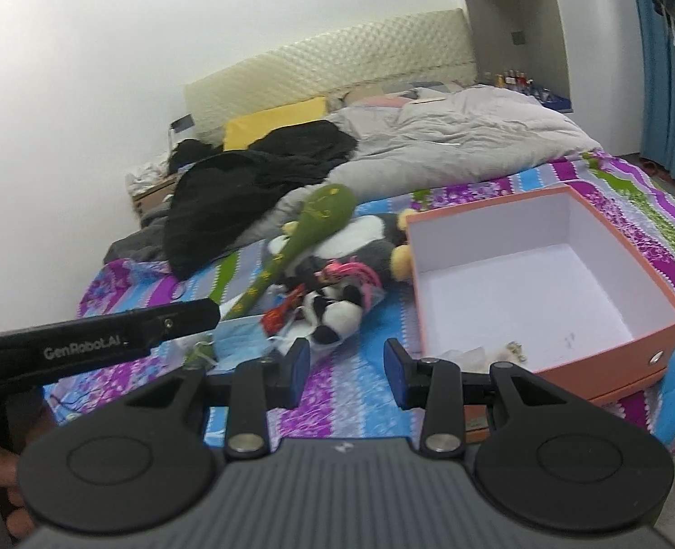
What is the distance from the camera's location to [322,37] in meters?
1.63

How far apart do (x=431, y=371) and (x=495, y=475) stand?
0.165 feet

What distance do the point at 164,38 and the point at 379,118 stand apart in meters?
1.71

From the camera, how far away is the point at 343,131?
109.5 cm

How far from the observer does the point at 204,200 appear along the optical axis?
791 mm

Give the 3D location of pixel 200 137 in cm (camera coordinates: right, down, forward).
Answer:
(-91.3, -90.2, 196.5)

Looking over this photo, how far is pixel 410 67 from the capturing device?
67.01 inches

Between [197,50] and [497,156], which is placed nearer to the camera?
[497,156]

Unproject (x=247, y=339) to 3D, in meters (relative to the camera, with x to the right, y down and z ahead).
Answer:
(-0.155, 0.113, 0.560)

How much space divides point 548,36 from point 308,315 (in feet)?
6.81

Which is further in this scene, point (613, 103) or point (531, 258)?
point (613, 103)

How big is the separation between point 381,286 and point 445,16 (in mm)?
1940

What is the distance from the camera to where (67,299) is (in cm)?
126.5

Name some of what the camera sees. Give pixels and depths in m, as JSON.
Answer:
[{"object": "box", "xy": [612, 362], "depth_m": 0.237}, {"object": "panda", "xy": [336, 316], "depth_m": 0.475}]

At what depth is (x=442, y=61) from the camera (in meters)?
1.67

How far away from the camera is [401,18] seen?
5.046 ft

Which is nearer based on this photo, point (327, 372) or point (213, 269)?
point (327, 372)

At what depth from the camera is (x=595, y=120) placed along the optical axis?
143.5 cm
